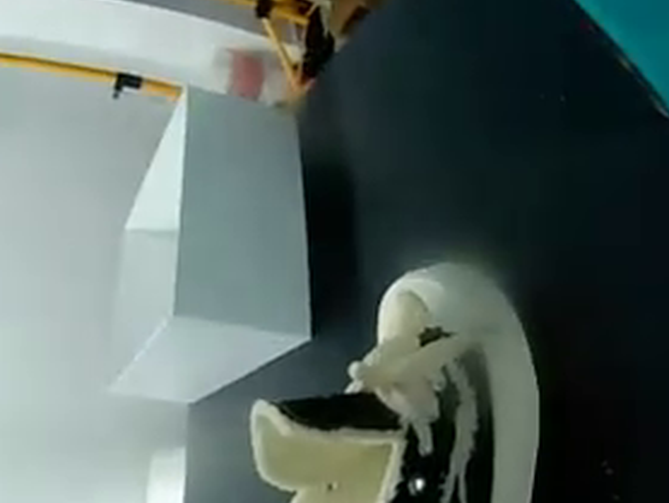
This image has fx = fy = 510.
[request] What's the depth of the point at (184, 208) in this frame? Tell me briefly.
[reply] Estimated at 478mm.
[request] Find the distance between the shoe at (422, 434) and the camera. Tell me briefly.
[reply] Maybe 228mm.
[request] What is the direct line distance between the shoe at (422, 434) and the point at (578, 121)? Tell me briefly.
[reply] Just about 201mm.
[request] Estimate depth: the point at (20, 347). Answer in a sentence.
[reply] That's 1382mm.
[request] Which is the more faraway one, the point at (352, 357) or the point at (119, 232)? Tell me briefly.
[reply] The point at (119, 232).
